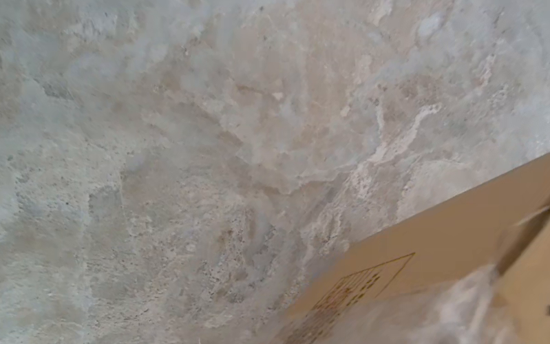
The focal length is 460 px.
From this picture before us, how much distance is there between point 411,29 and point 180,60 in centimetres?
20.6

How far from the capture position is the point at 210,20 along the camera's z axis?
13.44 inches

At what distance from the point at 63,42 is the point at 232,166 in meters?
0.117

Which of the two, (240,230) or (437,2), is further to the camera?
(437,2)

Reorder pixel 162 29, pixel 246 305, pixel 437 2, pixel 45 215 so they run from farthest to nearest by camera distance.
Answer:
1. pixel 437 2
2. pixel 162 29
3. pixel 246 305
4. pixel 45 215

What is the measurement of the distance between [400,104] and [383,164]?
0.056m

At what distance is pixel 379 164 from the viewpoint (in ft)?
1.167

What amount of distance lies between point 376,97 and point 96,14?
20.2 centimetres

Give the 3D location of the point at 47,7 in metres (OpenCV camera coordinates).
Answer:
(-0.131, -0.086, 0.301)

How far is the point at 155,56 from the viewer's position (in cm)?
31.6

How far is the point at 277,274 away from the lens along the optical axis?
0.294m

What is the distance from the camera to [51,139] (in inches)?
10.80

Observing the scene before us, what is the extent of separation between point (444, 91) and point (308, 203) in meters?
0.173

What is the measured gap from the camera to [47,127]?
276 millimetres

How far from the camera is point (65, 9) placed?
30.5 centimetres

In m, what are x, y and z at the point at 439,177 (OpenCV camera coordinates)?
(0.135, 0.007, 0.375)

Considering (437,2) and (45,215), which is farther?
(437,2)

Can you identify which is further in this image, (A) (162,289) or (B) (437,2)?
(B) (437,2)

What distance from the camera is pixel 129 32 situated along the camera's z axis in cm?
31.6

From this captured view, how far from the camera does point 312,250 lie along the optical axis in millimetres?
310

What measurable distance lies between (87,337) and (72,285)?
0.091 feet

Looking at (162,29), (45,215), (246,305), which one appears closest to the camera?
(45,215)

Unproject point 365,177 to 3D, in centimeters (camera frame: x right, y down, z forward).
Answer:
(6.8, 0.6, 34.7)
